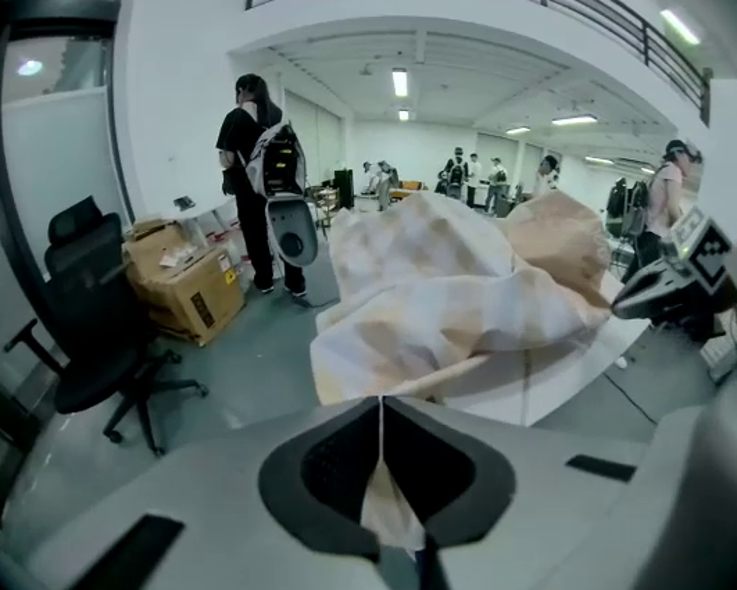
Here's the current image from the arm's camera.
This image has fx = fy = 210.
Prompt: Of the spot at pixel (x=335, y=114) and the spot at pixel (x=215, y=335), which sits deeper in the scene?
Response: The spot at pixel (x=335, y=114) is farther.

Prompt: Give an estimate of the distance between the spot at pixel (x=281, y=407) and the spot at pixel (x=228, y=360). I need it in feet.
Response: I'd say 1.6 feet.

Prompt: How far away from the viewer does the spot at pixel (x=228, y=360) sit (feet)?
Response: About 3.6 feet from the camera.

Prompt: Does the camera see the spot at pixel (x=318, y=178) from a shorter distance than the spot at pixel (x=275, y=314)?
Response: No

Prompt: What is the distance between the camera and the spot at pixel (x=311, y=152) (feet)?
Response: About 12.8 feet from the camera.

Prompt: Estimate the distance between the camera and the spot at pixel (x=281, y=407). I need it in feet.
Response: The depth is 2.9 feet.

